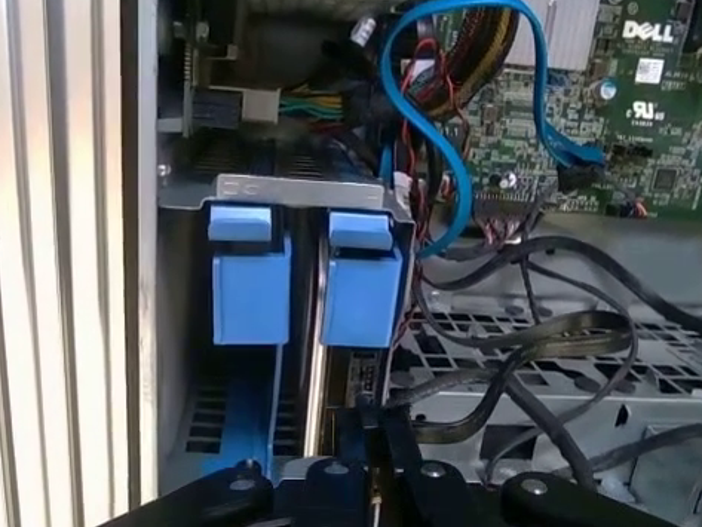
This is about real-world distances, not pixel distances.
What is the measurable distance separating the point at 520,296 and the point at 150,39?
261 mm

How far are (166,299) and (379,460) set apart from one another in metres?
0.08

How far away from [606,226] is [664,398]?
10.7 cm

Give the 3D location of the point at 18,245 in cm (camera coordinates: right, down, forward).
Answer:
(-17.5, -0.9, 29.8)

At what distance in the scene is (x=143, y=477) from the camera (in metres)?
0.17

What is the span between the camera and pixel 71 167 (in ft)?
0.95

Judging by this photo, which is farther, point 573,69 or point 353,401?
point 573,69

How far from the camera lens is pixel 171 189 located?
6.24 inches

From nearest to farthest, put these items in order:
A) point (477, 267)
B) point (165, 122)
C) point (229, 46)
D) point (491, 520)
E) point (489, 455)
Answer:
point (491, 520), point (165, 122), point (229, 46), point (489, 455), point (477, 267)

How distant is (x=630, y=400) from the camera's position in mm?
259

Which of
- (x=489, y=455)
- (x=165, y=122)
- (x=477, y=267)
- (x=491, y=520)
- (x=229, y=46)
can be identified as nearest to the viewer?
(x=491, y=520)

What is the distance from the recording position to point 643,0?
28.2cm

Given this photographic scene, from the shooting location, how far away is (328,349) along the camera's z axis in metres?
0.18

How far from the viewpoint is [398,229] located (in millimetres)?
163

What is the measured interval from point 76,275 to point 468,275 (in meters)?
0.21

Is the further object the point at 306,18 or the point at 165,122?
the point at 306,18

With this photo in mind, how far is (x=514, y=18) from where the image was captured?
0.705 ft

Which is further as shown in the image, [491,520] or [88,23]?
[88,23]

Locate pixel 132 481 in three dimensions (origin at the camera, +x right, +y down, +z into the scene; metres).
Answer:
(-0.063, 0.063, 0.166)

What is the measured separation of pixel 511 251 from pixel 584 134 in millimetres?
69

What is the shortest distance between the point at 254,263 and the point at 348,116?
0.09 m

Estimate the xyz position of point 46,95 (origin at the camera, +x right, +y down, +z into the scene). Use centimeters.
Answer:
(-14.9, -8.2, 27.7)

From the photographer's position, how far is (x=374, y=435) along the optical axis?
14.3 cm
